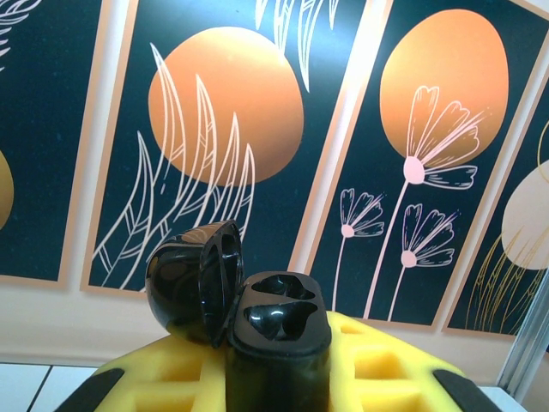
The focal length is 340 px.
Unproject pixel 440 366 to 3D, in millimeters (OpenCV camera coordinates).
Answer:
(32, 30, 64)

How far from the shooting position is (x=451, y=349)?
0.74m

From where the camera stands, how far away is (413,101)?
569 mm

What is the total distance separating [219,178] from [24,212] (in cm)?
27.5

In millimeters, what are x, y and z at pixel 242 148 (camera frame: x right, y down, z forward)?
(-47, -90, 520)

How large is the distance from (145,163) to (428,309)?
61.0cm

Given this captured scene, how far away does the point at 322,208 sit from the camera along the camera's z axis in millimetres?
578

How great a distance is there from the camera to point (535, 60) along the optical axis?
0.61 meters

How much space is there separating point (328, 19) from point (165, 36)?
0.24 m

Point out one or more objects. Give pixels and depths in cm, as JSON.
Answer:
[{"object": "black charging case", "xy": [279, 313], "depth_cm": 7.6}]

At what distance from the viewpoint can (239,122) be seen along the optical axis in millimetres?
509

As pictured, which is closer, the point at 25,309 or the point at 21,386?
the point at 21,386

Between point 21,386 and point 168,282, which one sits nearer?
point 168,282

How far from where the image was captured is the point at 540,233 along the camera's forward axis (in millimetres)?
720

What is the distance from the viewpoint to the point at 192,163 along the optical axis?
508 mm

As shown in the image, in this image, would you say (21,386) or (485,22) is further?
(485,22)

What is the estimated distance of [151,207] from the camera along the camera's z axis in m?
0.51

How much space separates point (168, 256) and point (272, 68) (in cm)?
48.4
